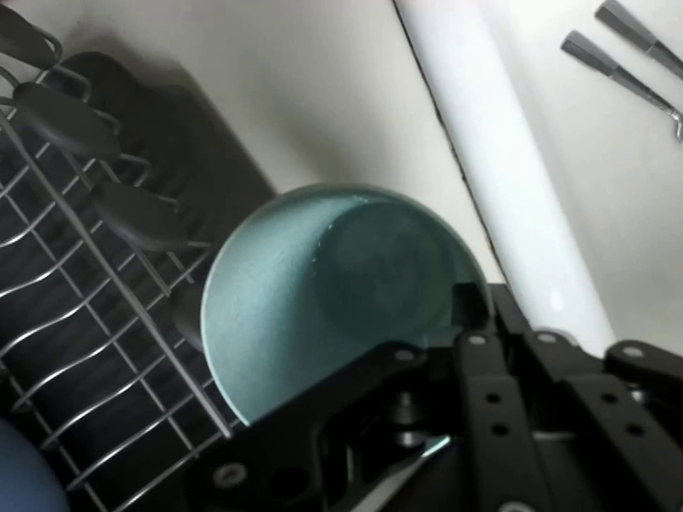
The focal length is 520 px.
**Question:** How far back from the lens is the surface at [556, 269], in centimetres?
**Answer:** Approx. 29.5 centimetres.

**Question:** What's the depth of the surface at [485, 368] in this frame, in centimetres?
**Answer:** Approx. 11.1 centimetres.

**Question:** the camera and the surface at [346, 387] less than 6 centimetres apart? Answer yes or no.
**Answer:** No.

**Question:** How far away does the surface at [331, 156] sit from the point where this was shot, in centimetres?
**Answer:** Approx. 34.4 centimetres.

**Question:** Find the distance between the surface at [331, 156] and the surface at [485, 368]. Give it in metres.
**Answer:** Approx. 0.252 metres.

